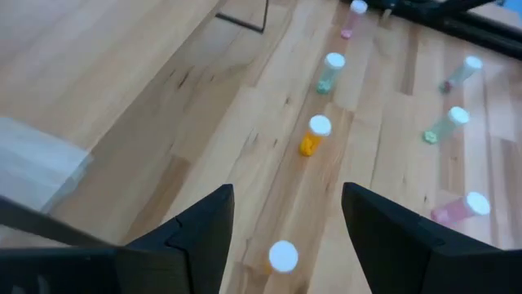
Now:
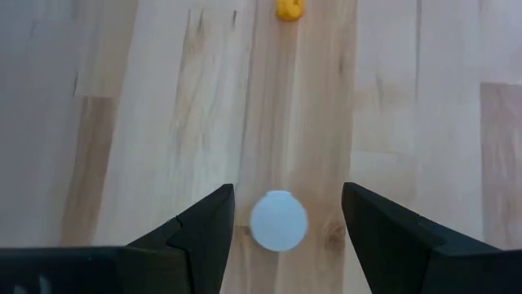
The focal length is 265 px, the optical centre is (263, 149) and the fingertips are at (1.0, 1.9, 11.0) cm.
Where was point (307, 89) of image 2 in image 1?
[305, 196]
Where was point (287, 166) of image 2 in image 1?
[283, 237]
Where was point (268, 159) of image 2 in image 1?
[273, 230]
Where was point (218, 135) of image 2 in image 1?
[248, 206]
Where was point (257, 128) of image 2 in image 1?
[271, 210]
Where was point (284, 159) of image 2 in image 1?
[282, 232]
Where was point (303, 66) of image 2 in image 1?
[305, 182]
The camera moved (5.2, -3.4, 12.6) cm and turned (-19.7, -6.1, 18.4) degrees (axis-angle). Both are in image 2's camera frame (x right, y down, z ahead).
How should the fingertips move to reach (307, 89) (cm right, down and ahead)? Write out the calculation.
Match in image 1: (305, 196)
Lens distortion: small
Without the rotation = (305, 196) rotated by (19.7, 6.1, -18.4) degrees = (333, 85)
Parallax in x = 333 - 307 = 26 px
Pixels from centre = 333 - 263 = 70 px
Depth = (focal length * move right - pixels from centre * move ahead) / parallax = (265 * 5.2 - 70 * 12.6) / 26 = (1378 - 882) / 26 = 496 / 26 = 19.1 cm
Right of the camera = (x - centre x) * depth / focal length = (307 - 263) * 19.1 / 265 = 3.2 cm
Down from the camera = (y - centre y) * depth / focal length = (89 - 149) * 19.1 / 265 = -4.3 cm
From the fingertips = (right, down, depth) - fingertips = (3.2, -4.3, 19.1) - (1.0, 1.9, 11.0) = (2.2, -6.2, 8.1) cm
Would the fingertips close on that exact spot? no
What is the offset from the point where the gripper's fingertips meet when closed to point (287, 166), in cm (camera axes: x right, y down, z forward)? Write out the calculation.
Match in image 1: (283, 237)
Lens distortion: small
Without the rotation = (283, 237) rotated by (19.7, 6.1, -18.4) degrees = (322, 130)
Parallax in y = 130 - 166 = -36 px
Pixels from centre = 130 - 149 = -19 px
Depth = (focal length * move down - pixels from centre * move ahead) / parallax = (265 * (-3.4) - (-19) * 12.6) / (-36) = (-901 - (-239.4)) / (-36) = -661.6 / (-36) = 18.4 cm
Right of the camera = (x - centre x) * depth / focal length = (287 - 263) * 18.4 / 265 = 1.7 cm
Down from the camera = (y - centre y) * depth / focal length = (166 - 149) * 18.4 / 265 = 1.2 cm
From the fingertips = (right, down, depth) - fingertips = (1.7, 1.2, 18.4) - (1.0, 1.9, 11.0) = (0.7, -0.7, 7.4) cm
Would the fingertips close on that exact spot? no
